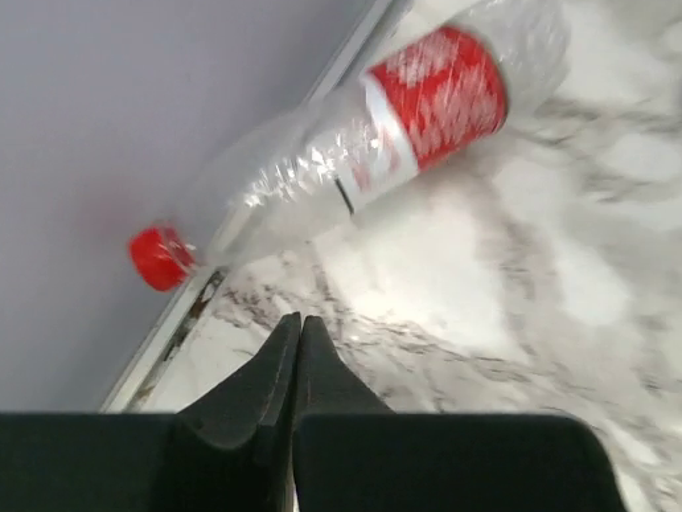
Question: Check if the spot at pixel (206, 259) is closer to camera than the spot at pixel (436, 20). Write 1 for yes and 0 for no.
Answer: 1

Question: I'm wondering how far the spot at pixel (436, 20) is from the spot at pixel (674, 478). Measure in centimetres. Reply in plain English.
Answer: The distance is about 26.3 centimeters.

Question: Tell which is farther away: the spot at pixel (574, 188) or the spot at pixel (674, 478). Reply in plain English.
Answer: That's the spot at pixel (574, 188).

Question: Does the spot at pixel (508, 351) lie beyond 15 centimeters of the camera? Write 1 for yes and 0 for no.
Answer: 1

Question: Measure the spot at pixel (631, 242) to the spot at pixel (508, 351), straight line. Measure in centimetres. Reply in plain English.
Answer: About 8.0 centimeters apart.

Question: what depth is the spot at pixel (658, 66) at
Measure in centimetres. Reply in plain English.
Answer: Roughly 27.2 centimeters from the viewpoint.

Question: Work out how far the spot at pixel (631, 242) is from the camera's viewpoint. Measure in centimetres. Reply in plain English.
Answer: The depth is 25.5 centimeters.

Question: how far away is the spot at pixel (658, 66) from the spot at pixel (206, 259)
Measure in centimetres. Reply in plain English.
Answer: The distance is about 25.2 centimeters.

